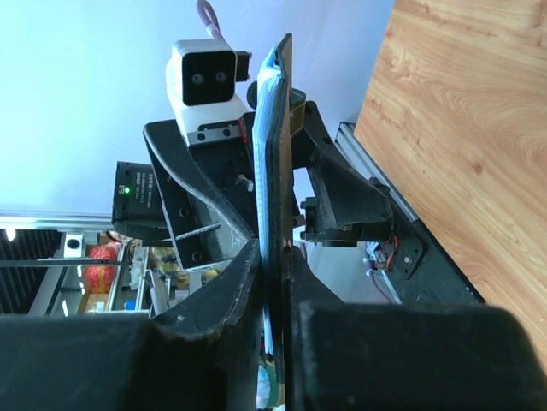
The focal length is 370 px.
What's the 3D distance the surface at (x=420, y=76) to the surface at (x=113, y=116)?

56.7 cm.

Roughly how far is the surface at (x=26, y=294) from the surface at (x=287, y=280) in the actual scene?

496.9 cm.

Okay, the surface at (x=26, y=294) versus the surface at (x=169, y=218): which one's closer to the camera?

The surface at (x=169, y=218).

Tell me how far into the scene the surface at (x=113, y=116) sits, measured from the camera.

72.8 cm.

